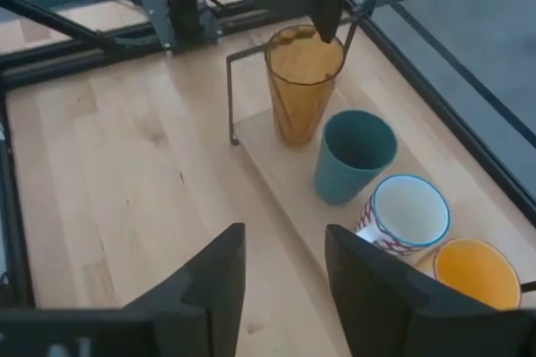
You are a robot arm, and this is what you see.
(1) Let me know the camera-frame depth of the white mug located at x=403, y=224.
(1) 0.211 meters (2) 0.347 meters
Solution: 2
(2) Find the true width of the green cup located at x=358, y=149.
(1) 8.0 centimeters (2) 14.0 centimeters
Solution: 1
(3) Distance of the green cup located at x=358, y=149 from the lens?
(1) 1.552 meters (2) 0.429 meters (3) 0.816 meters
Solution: 2
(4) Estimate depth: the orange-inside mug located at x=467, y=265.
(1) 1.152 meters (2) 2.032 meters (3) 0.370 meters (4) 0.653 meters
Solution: 3
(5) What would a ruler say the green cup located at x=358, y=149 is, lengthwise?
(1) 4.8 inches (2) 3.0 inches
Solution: 1
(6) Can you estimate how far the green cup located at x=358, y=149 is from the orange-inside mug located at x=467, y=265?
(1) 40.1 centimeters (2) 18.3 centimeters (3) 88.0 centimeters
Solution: 2
